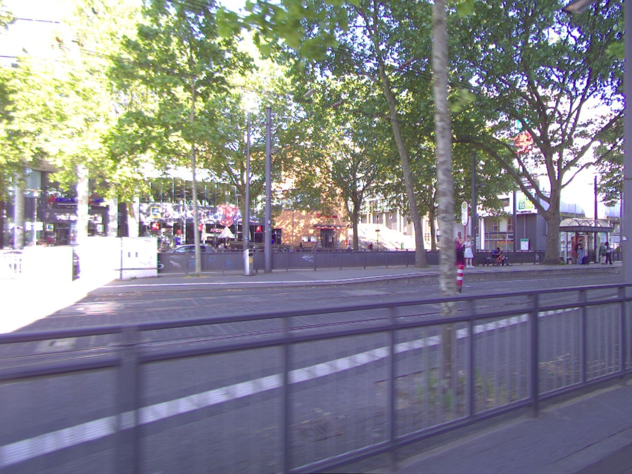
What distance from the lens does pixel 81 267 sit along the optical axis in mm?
13557

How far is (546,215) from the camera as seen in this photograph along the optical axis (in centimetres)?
2519

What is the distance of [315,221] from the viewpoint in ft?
199

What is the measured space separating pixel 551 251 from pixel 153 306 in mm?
24754

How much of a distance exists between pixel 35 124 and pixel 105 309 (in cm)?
2081

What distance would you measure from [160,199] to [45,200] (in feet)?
42.9

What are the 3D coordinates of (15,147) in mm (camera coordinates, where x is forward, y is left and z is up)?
(28437, 20766, 5932)

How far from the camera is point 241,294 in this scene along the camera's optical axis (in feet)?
35.6

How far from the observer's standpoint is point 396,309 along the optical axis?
325 inches

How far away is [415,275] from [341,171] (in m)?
20.9

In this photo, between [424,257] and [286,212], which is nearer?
[424,257]

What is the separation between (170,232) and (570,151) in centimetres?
4989

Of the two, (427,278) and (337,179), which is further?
(337,179)

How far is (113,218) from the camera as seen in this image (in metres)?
46.6

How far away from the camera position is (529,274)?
1785 cm

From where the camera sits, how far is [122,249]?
1409 cm

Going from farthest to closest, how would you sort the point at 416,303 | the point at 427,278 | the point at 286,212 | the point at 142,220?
1. the point at 286,212
2. the point at 142,220
3. the point at 427,278
4. the point at 416,303

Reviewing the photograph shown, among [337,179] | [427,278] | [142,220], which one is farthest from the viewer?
[142,220]

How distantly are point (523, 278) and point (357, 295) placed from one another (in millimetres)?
8841

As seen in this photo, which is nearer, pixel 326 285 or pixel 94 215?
pixel 326 285

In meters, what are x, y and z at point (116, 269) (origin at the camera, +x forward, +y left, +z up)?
(14.03, 6.94, -1.10)

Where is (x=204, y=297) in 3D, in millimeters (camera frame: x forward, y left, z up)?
(10297, 2890, -1507)

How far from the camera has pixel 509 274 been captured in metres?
17.5
